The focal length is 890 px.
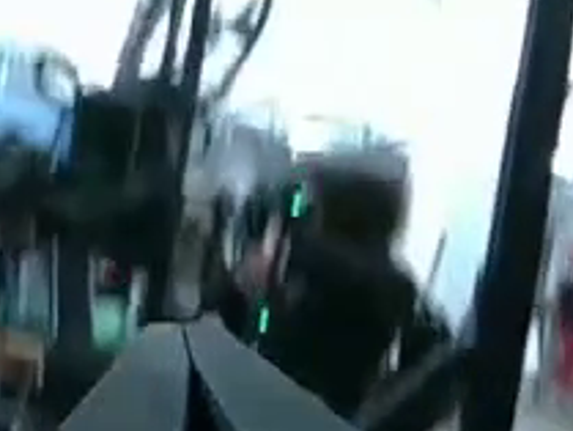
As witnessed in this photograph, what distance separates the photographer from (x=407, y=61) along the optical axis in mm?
4307

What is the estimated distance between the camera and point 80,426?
7.5cm

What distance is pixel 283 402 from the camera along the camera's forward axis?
83mm

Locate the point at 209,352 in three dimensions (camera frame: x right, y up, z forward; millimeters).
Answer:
(-8, -15, 95)

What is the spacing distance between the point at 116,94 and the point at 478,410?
0.425 m

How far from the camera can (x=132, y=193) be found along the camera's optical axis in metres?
0.560

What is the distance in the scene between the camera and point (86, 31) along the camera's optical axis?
478.1cm

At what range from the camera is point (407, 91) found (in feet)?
14.347

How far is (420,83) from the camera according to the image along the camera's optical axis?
14.291 feet

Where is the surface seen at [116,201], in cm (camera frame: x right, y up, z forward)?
(-10.8, 0.9, 55.3)

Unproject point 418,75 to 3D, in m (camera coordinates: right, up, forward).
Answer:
(0.587, 0.654, 4.337)

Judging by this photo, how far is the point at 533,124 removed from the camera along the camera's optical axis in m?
0.809

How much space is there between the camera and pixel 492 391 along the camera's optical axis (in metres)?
0.799
